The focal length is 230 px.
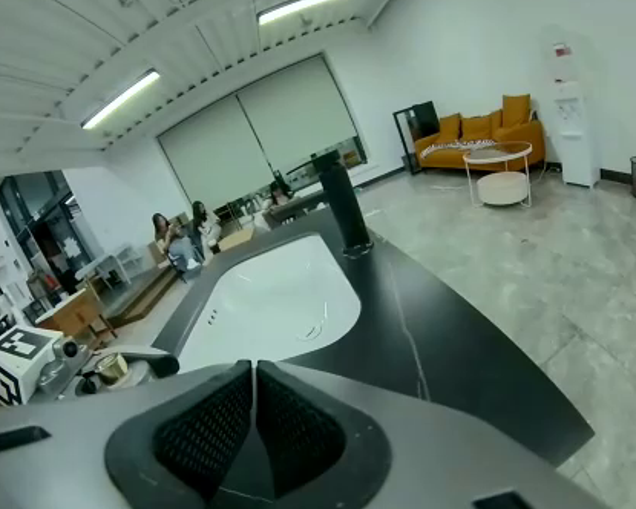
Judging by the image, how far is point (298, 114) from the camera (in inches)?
149.45

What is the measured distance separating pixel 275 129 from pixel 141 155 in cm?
261.7

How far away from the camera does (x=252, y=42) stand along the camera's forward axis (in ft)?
8.71

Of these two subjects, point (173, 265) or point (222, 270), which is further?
point (173, 265)

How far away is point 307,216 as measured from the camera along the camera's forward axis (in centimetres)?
84.5

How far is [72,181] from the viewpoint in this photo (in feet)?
9.84

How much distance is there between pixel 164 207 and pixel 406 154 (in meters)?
4.47

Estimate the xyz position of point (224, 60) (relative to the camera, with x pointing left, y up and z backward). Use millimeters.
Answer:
(1280, 3086, -2777)

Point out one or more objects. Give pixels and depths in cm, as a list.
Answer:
- basin (273, 299): 58.3 cm

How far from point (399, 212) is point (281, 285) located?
2.45 m

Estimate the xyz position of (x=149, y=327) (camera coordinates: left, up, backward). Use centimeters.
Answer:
(197.9, -91.9, -223.6)

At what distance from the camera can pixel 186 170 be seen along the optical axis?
375.7 cm

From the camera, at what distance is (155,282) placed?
10.808ft

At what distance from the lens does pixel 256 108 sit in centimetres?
361.0

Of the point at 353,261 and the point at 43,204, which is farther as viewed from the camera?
the point at 43,204

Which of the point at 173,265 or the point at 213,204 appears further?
the point at 213,204

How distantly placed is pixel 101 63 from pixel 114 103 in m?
0.49

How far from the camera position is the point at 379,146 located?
4115 millimetres
